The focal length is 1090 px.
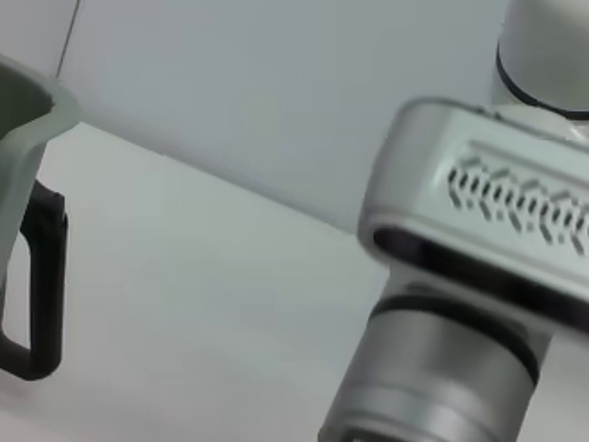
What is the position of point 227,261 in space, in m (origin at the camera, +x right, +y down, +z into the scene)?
(-0.049, 0.029, 0.792)

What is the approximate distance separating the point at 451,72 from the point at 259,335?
1.029 feet

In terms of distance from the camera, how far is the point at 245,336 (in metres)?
0.693

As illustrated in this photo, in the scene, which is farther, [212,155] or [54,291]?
[212,155]

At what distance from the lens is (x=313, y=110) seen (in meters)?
0.932

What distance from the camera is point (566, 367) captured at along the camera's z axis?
2.726 feet

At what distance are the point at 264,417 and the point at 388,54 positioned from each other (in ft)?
1.294

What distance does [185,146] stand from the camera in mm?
969

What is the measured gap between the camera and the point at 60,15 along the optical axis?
95.8cm

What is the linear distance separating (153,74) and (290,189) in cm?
15.8

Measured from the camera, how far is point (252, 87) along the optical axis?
3.083ft

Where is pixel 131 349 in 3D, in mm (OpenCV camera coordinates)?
(-93, 74, 630)

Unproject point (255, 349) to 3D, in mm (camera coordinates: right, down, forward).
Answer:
(-24, 79, 680)

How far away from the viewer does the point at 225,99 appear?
94.9cm

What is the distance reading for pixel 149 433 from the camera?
55.6 centimetres

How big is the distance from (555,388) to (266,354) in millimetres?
231

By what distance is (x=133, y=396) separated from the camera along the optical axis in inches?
22.96

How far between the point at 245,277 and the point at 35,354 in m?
0.268

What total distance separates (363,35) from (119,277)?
12.73 inches
